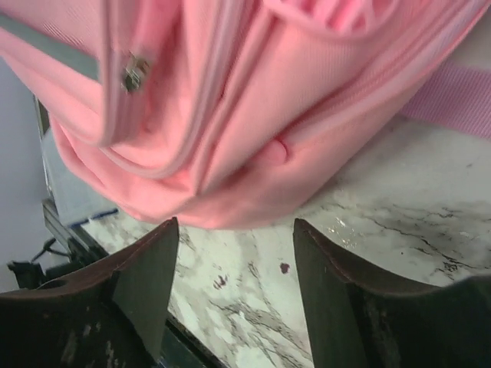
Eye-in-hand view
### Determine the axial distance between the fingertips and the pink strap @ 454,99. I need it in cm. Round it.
Approximately 3 cm.

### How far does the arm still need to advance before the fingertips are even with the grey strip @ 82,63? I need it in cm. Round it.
4 cm more.

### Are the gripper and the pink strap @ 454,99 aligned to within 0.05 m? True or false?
False

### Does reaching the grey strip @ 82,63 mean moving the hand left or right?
Left!

